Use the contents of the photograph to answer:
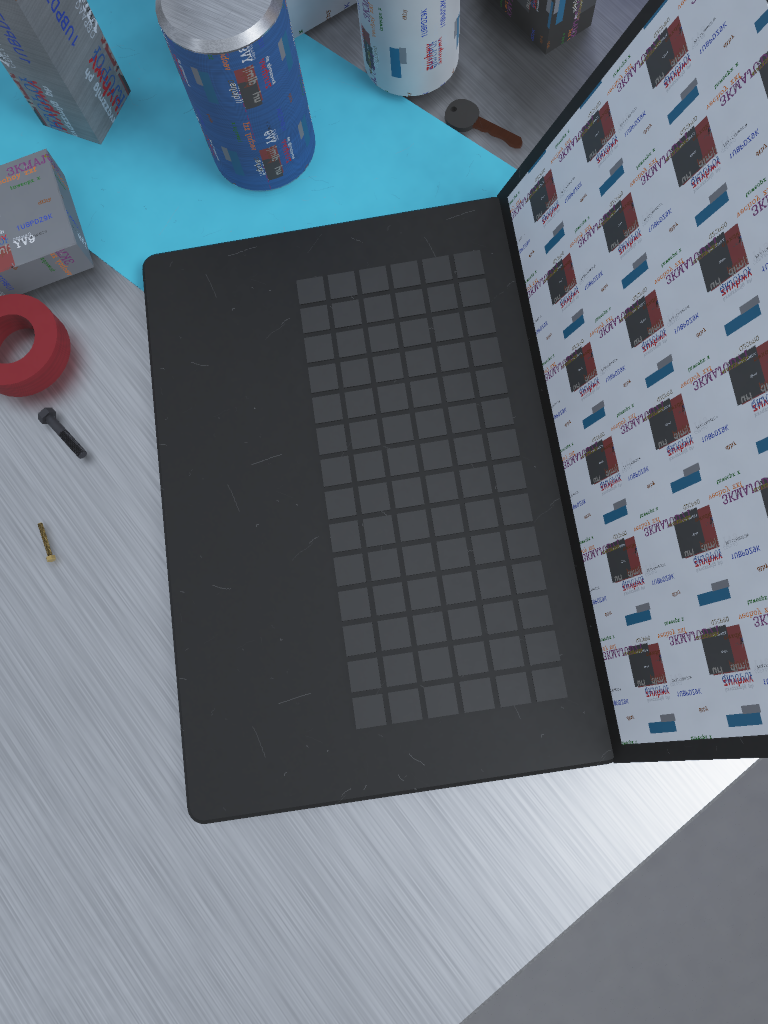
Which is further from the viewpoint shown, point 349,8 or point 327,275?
point 349,8

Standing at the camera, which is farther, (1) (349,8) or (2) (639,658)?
(1) (349,8)

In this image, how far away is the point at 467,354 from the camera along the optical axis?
0.490 metres

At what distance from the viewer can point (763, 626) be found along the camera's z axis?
0.340m

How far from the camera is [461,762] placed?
1.431 feet

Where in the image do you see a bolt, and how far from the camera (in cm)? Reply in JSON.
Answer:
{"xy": [61, 431], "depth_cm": 50.2}

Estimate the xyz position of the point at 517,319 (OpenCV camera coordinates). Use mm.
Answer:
(78, -112, 494)

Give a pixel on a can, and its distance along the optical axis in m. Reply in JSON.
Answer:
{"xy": [243, 86], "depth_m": 0.448}

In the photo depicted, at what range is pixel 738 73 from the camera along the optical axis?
1.117 feet

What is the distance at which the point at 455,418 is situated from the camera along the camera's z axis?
0.480 m

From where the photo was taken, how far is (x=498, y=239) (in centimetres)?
50.7

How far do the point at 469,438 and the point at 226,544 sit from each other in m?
0.148

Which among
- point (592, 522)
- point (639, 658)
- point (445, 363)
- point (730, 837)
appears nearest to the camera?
point (639, 658)

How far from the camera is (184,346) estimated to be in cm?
50.3

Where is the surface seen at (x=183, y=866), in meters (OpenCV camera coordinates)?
(-0.105, 0.186, 0.446)

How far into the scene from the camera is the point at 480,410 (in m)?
0.482

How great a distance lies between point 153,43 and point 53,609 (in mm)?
383

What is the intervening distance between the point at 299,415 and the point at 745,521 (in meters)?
0.249

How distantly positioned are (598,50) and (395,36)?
0.145 m
